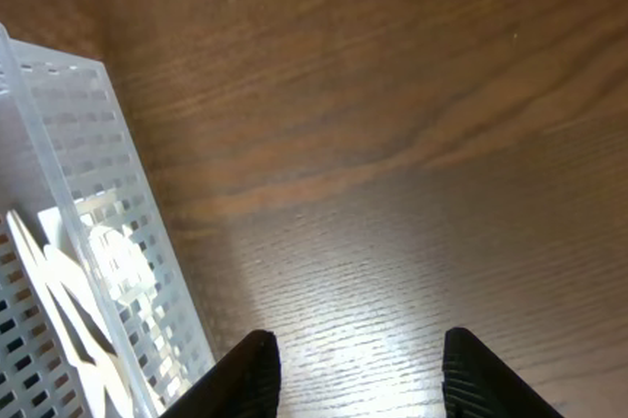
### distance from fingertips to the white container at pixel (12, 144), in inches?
approx. 12.8 in

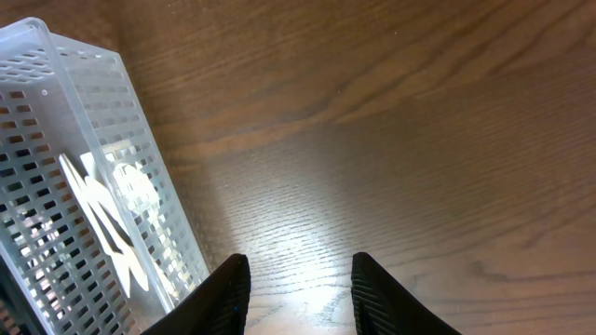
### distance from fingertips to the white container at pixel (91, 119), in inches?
approx. 7.9 in

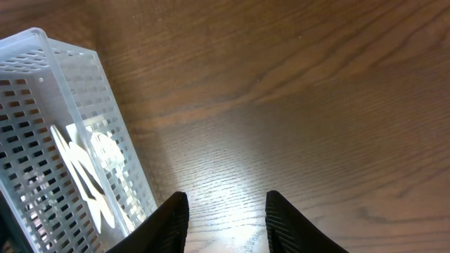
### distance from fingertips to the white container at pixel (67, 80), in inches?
approx. 8.2 in

